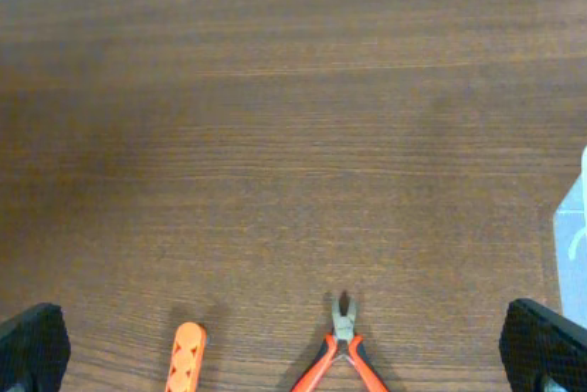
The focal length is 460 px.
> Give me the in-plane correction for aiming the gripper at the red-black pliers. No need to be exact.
right by 3 cm and down by 17 cm
